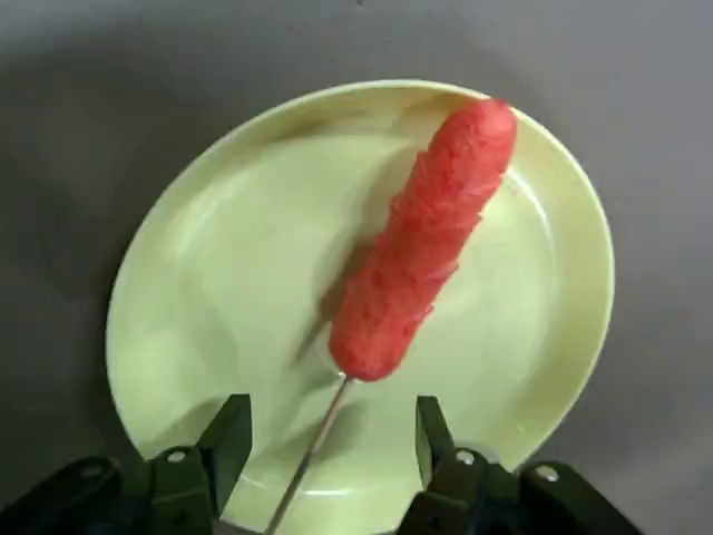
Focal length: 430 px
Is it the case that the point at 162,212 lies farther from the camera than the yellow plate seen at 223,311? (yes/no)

no

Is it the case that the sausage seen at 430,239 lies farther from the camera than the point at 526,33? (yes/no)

no

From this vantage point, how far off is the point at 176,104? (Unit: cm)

12.6

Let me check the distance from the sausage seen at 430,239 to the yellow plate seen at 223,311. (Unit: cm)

7.3

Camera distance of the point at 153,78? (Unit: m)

0.122

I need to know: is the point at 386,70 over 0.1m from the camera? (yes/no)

yes

